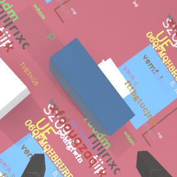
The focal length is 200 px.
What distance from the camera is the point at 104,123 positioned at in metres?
0.194

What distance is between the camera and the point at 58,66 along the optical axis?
19.3 centimetres

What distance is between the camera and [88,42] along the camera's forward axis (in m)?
0.251

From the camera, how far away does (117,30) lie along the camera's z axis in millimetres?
261

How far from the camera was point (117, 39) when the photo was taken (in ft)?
0.851

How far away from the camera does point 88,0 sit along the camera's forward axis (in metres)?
0.258

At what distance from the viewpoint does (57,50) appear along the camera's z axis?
0.241 meters

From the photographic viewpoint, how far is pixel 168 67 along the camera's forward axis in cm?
26.9
